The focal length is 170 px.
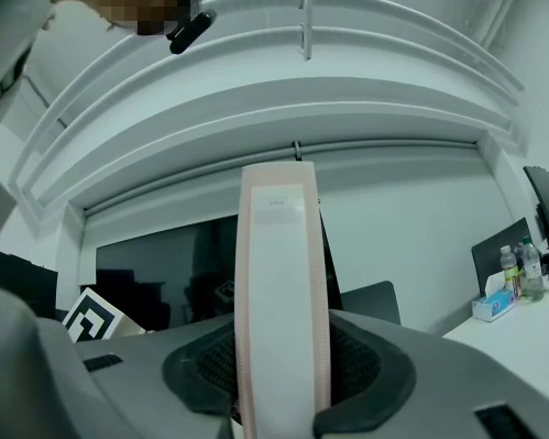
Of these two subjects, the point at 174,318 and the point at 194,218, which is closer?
the point at 174,318

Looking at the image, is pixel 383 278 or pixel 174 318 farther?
pixel 383 278

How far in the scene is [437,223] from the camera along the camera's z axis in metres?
0.66

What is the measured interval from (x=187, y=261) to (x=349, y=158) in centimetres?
92.8

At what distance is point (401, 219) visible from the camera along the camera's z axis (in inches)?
27.65

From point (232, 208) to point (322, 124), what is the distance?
25.50 inches

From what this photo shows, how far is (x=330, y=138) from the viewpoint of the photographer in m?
0.88

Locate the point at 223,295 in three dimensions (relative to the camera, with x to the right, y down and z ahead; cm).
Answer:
(-9.3, 13.5, 27.8)

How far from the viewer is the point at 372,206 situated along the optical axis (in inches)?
29.47

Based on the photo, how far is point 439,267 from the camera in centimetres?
57.8

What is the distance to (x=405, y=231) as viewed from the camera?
67.7 centimetres

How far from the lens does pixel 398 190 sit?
762mm

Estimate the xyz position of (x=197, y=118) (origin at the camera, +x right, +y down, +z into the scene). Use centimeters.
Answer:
(-45.1, -58.3, 85.1)

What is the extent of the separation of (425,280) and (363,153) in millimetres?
771

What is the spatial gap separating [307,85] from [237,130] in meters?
0.46

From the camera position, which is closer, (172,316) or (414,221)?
(172,316)

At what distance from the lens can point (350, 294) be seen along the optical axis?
0.38 metres
